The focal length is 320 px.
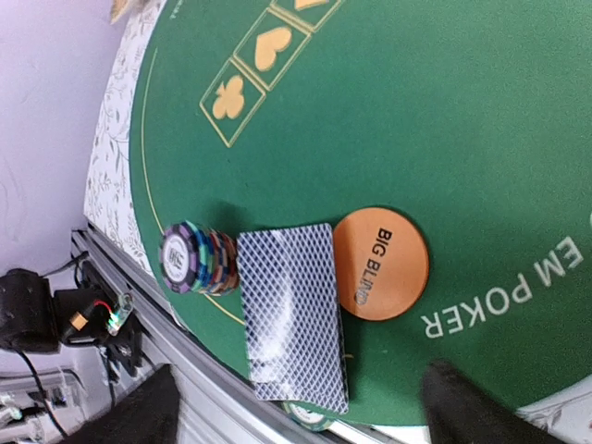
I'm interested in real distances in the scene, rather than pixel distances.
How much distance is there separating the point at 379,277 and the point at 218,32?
217 millimetres

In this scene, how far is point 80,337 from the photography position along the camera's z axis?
27.5 cm

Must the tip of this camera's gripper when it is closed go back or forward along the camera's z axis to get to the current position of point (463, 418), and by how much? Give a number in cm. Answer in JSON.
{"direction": "back", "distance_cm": 2.2}

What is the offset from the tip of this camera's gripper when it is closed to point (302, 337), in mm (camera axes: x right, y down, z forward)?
(1, 3, 50)

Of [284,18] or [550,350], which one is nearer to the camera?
[550,350]

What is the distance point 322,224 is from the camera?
14.0 cm

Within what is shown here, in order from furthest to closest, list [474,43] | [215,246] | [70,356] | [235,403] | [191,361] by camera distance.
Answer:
[70,356] > [191,361] > [235,403] > [215,246] > [474,43]

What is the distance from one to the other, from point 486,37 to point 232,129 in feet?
0.508

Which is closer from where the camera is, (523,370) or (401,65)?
(523,370)

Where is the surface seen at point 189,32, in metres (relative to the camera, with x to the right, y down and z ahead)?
(-0.100, -0.173, 0.245)

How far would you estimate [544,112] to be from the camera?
9.2cm

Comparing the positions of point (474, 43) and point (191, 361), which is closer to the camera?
point (474, 43)

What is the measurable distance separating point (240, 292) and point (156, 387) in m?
0.103

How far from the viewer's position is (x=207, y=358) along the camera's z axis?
0.220 meters

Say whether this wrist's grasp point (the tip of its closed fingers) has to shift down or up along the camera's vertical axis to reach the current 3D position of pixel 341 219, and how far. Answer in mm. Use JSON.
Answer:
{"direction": "up", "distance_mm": 53}

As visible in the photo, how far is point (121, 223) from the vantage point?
30.5 centimetres

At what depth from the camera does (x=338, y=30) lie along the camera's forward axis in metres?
0.150

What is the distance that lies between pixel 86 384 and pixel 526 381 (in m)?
0.627

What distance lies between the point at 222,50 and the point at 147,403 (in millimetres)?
227

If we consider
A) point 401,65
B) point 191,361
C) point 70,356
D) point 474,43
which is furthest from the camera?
point 70,356

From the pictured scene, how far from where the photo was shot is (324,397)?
5.33 inches

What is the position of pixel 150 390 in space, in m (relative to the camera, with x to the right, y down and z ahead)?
(-0.044, 0.051, 0.078)

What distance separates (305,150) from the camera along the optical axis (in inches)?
6.27

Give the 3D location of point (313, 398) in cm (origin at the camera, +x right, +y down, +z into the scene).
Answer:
(0.8, 8.9, 14.0)

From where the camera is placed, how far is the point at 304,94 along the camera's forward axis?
0.162 m

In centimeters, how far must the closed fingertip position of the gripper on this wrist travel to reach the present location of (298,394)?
6.3

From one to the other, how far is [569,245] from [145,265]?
298 mm
